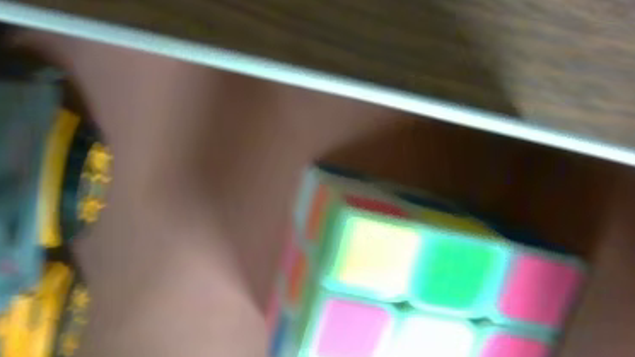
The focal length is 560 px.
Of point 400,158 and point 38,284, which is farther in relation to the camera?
point 400,158

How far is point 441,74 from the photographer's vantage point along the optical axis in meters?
0.175

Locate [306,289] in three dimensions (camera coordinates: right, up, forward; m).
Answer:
(-0.003, -0.027, 0.135)

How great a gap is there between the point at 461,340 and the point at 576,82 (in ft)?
0.316

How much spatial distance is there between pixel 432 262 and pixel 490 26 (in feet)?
0.278

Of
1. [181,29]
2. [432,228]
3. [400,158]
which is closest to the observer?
[432,228]

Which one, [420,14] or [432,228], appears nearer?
[432,228]

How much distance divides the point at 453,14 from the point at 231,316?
115 mm

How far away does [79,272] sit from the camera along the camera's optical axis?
0.160 metres

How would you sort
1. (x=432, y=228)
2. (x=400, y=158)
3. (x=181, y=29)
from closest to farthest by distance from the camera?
(x=432, y=228), (x=181, y=29), (x=400, y=158)

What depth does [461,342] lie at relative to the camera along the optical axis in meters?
0.129

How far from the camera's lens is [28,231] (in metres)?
0.112

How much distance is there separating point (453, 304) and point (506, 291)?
12mm

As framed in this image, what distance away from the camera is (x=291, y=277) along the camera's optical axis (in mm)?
157

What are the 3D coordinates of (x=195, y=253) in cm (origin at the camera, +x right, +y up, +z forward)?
(-3.9, -2.4, 17.3)

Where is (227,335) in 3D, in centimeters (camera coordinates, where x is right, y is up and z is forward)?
(-3.0, -5.3, 18.1)

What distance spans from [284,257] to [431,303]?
0.060 metres

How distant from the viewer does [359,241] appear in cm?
12.1

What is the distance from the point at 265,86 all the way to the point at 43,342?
9.5 cm

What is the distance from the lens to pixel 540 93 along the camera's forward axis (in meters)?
0.182

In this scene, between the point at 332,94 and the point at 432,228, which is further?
the point at 332,94

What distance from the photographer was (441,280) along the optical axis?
0.410 feet

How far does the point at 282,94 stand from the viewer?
0.547 feet
